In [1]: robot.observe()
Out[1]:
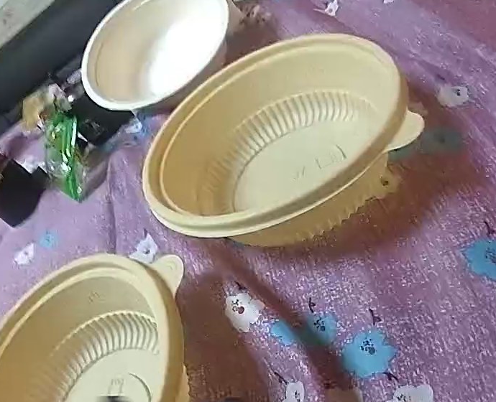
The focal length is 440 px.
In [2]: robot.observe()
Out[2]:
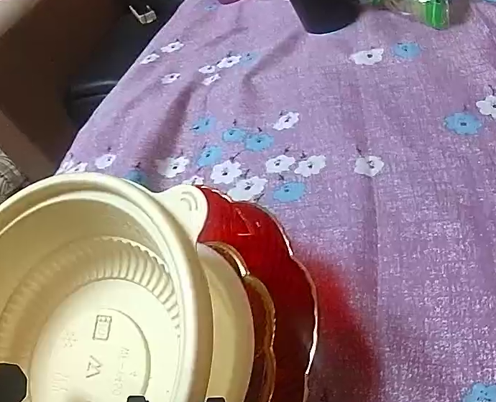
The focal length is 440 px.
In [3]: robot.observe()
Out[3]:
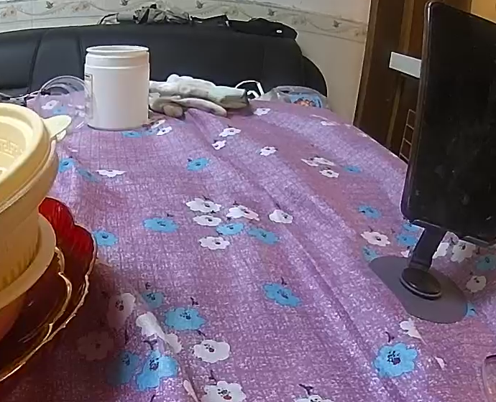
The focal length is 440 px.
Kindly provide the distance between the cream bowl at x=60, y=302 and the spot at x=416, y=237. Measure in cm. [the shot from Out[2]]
18.0
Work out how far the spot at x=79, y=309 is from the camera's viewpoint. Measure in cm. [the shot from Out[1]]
18.9
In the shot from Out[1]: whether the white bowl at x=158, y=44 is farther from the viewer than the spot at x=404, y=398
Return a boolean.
true
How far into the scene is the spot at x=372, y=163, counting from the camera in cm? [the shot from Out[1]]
17.1
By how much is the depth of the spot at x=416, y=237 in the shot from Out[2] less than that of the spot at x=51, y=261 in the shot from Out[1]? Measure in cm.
10.9
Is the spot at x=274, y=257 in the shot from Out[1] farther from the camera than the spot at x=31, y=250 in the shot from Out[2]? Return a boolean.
true
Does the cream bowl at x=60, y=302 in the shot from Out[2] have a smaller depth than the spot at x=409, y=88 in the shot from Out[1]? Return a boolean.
true
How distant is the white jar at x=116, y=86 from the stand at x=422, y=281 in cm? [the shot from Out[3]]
41.9
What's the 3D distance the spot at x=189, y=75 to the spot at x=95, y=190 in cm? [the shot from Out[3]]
128.4
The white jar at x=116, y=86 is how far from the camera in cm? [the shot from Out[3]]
53.1
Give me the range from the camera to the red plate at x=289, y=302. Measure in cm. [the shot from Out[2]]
17.1
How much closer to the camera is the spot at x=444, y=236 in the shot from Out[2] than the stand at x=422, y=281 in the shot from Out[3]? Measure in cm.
9.6
